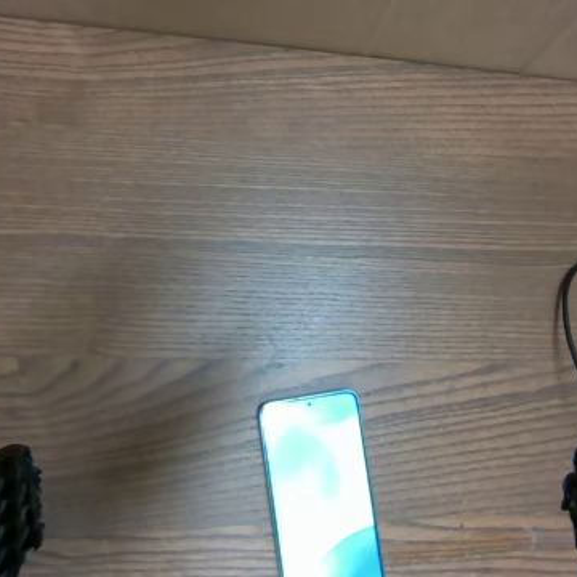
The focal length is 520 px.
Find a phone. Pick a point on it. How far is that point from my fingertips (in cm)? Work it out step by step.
Where the fingertips would meet: pixel (284, 474), depth ≈ 9.5 cm
Phone: pixel (311, 425), depth ≈ 38.6 cm
Forward = object depth - fingertip depth = 38.6 - 9.5 = 29.1 cm
Right of the fingertips ≈ 1.7 cm
Down from the fingertips ≈ 6.7 cm
Straight-line distance = sqrt(forward^2 + right^2 + down^2) = sqrt(29.1^2 + 1.7^2 + 6.7^2) = 29.9 cm
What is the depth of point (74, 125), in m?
0.39
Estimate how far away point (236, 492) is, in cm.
37.9
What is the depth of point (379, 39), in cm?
42.3
